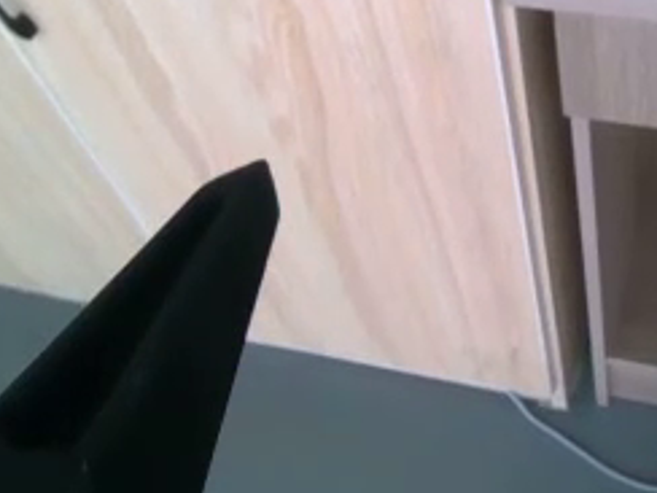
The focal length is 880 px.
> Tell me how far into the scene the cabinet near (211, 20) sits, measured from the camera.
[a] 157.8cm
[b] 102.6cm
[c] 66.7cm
c
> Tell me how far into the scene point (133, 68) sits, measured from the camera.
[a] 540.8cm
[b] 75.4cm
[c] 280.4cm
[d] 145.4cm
b
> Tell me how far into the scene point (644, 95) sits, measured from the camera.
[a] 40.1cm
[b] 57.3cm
b
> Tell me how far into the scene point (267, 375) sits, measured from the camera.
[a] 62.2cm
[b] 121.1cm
b
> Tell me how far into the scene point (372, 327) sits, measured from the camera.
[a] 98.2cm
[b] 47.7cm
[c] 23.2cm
a
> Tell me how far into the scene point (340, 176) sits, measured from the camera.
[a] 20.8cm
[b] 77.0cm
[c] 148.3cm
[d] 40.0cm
b
